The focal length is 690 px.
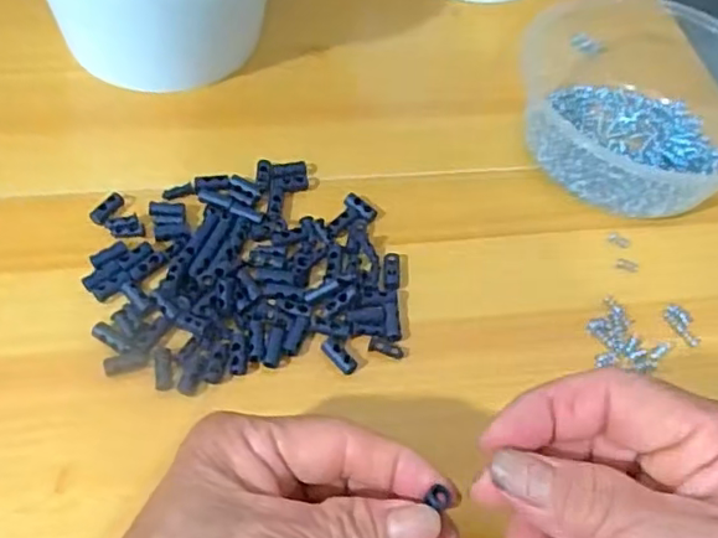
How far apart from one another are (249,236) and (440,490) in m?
0.166

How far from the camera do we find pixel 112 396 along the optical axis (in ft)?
0.953

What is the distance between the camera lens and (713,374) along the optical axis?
337 millimetres

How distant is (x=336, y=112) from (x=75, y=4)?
6.04 inches

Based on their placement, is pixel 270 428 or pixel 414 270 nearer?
pixel 270 428

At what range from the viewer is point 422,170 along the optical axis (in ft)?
1.269

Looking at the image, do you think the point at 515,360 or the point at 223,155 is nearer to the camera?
the point at 515,360

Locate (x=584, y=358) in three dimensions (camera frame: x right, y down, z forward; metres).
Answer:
(0.105, 0.042, 0.333)

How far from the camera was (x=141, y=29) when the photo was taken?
1.223ft

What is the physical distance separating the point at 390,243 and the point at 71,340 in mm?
161

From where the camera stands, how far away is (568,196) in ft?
1.245

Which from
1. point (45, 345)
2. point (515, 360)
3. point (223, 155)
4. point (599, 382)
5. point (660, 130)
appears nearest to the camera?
point (599, 382)

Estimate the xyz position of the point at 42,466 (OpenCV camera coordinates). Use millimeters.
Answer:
(-127, 79, 270)

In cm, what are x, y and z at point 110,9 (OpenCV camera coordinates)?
(-13.3, -13.9, 36.2)

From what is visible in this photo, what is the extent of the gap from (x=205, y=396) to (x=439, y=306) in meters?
0.121

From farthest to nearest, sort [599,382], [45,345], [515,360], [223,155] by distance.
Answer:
1. [223,155]
2. [515,360]
3. [45,345]
4. [599,382]

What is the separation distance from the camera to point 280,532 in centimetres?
20.6

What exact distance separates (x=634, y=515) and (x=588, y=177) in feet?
0.752

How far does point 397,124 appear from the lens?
16.05 inches

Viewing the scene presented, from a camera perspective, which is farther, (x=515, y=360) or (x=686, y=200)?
(x=686, y=200)

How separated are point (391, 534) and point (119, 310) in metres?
0.164

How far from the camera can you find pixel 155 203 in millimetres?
344

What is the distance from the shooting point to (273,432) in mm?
229
